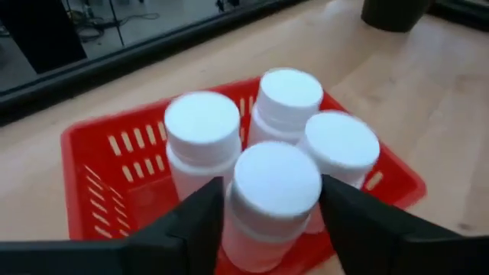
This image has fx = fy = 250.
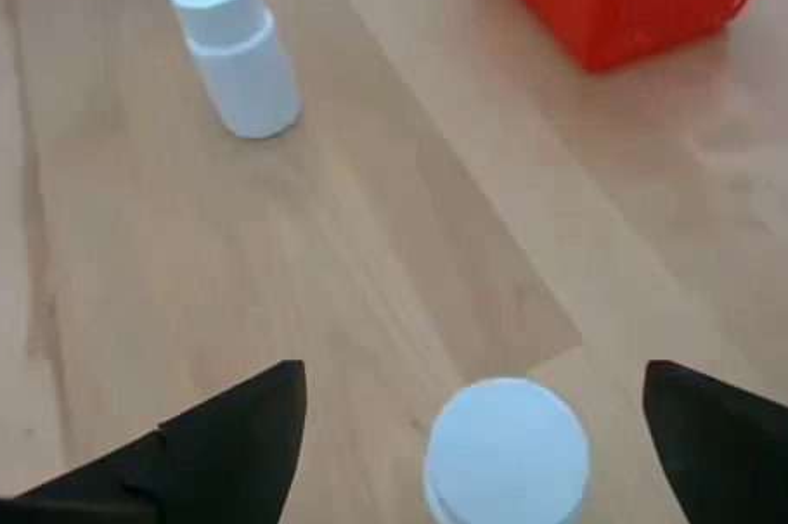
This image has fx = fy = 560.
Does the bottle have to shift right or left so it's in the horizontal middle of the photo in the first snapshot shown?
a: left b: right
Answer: a
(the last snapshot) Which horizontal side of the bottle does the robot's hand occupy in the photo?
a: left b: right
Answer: b
